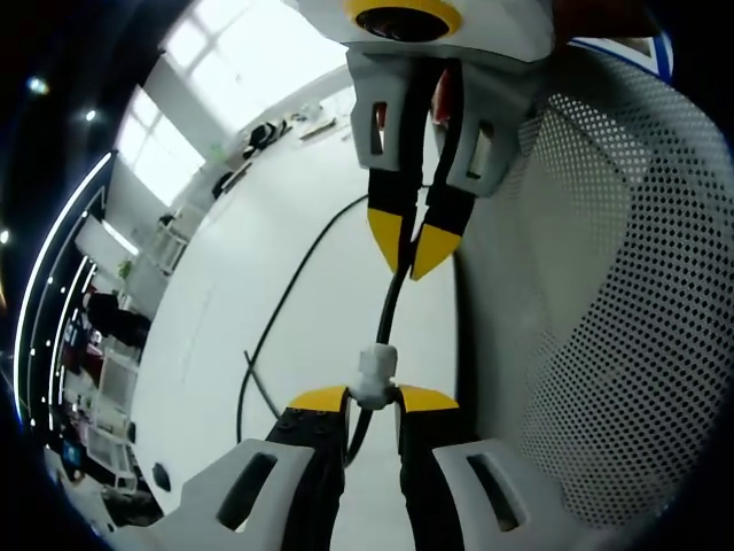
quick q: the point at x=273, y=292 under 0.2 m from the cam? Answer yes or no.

No.

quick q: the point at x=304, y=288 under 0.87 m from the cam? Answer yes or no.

Yes.

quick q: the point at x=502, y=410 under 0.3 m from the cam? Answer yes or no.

Yes.

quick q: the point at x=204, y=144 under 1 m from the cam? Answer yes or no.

No.

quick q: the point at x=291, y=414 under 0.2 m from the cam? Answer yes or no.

Yes.

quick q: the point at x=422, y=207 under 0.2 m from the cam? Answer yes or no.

No.

